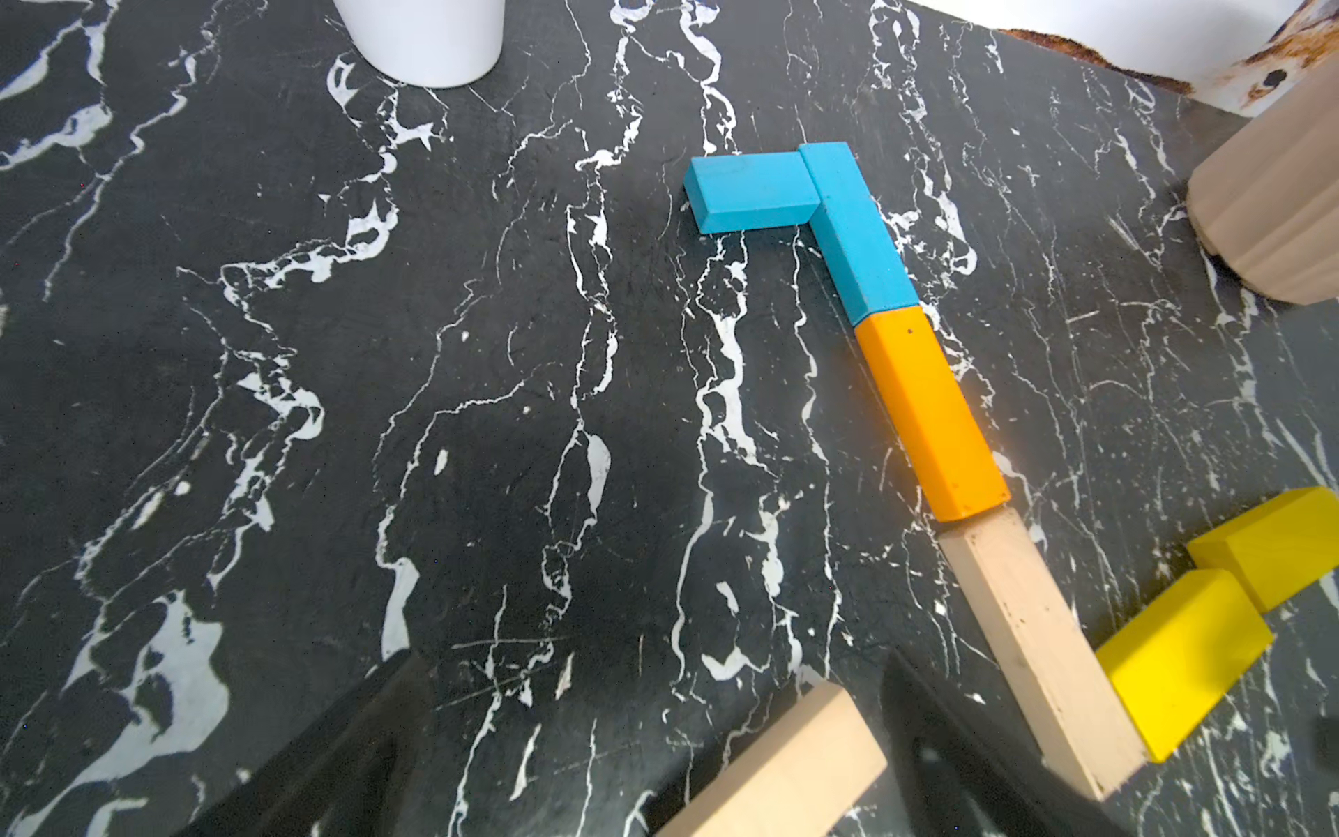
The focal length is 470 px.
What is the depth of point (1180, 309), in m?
0.274
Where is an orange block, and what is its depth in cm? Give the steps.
Pixel: (946, 446)
Endpoints: (895, 427), (963, 397)
Span in the image = √((963 − 895)² + (427 − 397)²) = 74 px
Physical span ≈ 3.0 cm
Distance = focal length × physical span / span in the image = 470 × 3.0 / 74 = 19.1 cm
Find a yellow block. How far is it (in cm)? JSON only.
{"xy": [1174, 660], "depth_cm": 17.9}
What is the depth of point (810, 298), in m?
0.220
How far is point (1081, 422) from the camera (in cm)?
22.9
